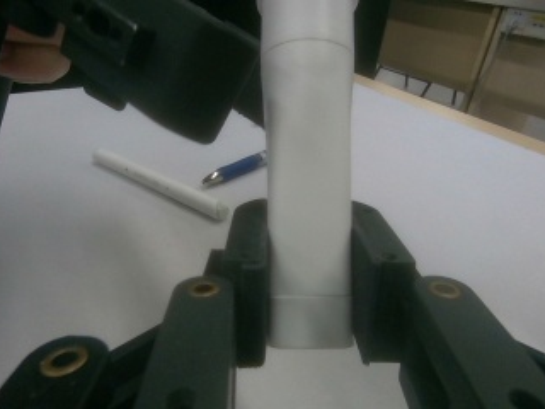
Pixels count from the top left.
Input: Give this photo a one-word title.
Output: Tubes
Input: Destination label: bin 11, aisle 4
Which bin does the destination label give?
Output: Bin 11
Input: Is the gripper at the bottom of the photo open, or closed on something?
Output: Closed on something
Input: Need depth of the surface at (x=9, y=220) from the camera. No need to be exact.
Output: Roughly 251 mm from the viewpoint.
Input: Estimate the camera's range to the white tube seen at (x=309, y=195). No need to be exact.
Output: Around 74 mm.
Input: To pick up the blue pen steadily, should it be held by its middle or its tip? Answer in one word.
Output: Middle
